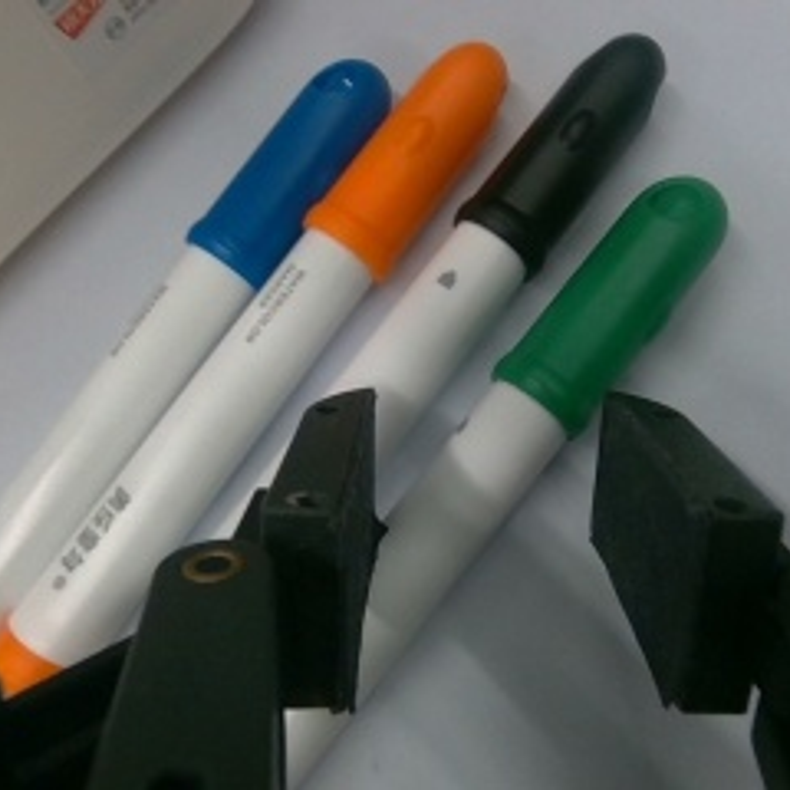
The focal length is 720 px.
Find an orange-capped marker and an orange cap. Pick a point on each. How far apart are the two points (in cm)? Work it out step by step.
Orange-capped marker: at (77, 610), depth ≈ 11.1 cm
Orange cap: at (373, 212), depth ≈ 12.2 cm
Difference in the image plane ≈ 7.9 cm
Depth difference = 12.2 - 11.1 = 1.1 cm
Straight-line distance = √(difference in the image plane² + depth difference²) = √(7.9² + 1.1²) = 8.0 cm
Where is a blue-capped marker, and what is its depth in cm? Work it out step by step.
Pixel: (241, 238)
Edges: (110, 360), (168, 403)
Apparent size = √((168 - 110)² + (403 - 360)²) = 72 px
Real size ≈ 1.3 cm
Depth = focal length · real size / apparent size = 720 · 1.3 / 72 = 13.0 cm
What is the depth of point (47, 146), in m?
0.13
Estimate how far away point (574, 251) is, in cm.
12.9
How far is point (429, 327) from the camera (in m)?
0.12
